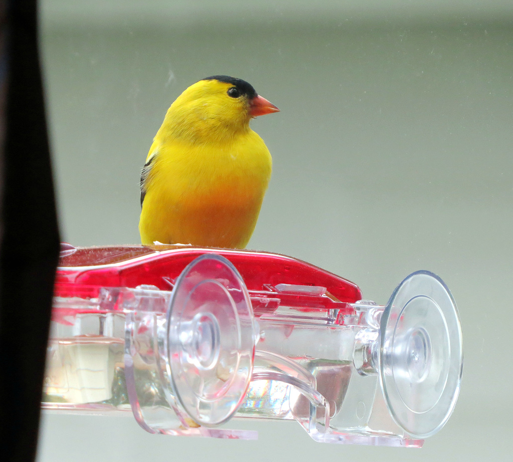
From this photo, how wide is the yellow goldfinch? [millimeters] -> ~50 millimeters.
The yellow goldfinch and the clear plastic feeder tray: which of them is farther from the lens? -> The yellow goldfinch.
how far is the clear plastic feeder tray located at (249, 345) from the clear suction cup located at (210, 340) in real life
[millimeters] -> ~12 millimeters.
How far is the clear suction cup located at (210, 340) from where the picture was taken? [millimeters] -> ~279 millimeters.
